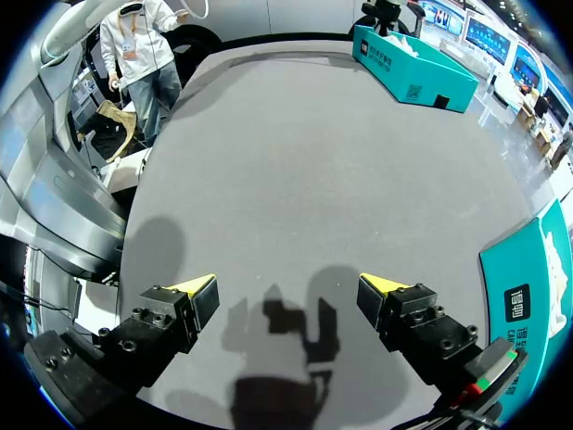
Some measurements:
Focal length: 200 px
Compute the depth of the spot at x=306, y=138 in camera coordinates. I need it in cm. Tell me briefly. From the lens, the spot at x=306, y=138 is about 33.2 centimetres away.
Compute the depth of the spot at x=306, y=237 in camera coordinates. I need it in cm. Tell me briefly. From the lens, the spot at x=306, y=237 is about 25.3 centimetres away.
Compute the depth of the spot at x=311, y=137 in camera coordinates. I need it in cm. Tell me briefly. From the lens, the spot at x=311, y=137 is about 33.2 centimetres away.
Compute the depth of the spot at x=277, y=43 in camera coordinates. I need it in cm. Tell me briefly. From the lens, the spot at x=277, y=43 is about 65.8 centimetres away.
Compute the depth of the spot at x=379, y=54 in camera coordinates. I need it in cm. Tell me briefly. From the lens, the spot at x=379, y=54 is about 37.1 centimetres away.
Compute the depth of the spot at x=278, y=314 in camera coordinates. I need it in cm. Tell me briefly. From the lens, the spot at x=278, y=314 is about 21.3 centimetres away.
